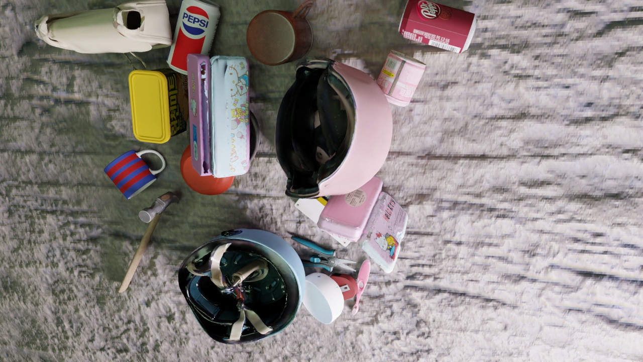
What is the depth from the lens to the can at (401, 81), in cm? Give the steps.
Edge pixels: (410, 57), (390, 103)
True span across the view ≈ 8.5 cm
Apparent span = √((410 − 390)² + (103 − 57)²) = 50 px
Focal length ≈ 460 px
Depth = focal length × true span / apparent span = 460 × 8.5 / 50 = 78.2 cm
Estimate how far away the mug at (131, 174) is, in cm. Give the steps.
Edge pixels: (116, 187), (159, 152)
True span across the view ≈ 11.5 cm
Apparent span = √((159 − 116)² + (187 − 152)²) = 55 px
Depth = focal length × true span / apparent span = 460 × 11.5 / 55 = 96.2 cm
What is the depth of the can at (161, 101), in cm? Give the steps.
Edge pixels: (159, 69), (159, 143)
True span across the view ≈ 14.3 cm
Apparent span = 143 − 69 = 74 px
Depth = focal length × true span / apparent span = 460 × 14.3 / 74 = 88.9 cm
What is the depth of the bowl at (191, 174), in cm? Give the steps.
Edge pixels: (181, 156), (228, 189)
True span across the view ≈ 11.8 cm
Apparent span = √((228 − 181)² + (189 − 156)²) = 57 px
Depth = focal length × true span / apparent span = 460 × 11.8 / 57 = 95.2 cm
